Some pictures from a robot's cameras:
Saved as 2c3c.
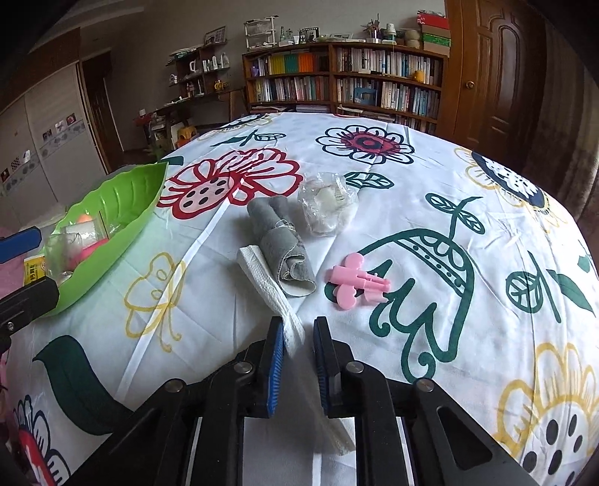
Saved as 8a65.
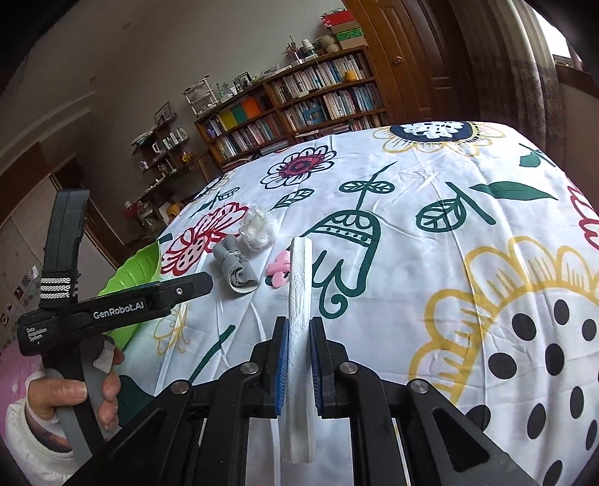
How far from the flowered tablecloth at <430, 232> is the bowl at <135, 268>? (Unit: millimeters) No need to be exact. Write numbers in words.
four hundred thirty-eight millimetres

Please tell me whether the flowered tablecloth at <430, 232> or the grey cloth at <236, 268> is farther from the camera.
the grey cloth

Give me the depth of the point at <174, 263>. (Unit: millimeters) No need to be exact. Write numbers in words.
three hundred twenty-six millimetres

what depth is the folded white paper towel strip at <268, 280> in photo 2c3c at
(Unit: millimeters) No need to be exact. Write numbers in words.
one hundred thirty-eight millimetres

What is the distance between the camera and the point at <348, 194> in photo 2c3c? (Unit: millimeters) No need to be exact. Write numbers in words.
one hundred sixty millimetres

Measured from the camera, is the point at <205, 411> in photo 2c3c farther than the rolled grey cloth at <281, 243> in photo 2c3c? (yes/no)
no

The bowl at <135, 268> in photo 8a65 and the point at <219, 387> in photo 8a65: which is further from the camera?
the bowl at <135, 268> in photo 8a65

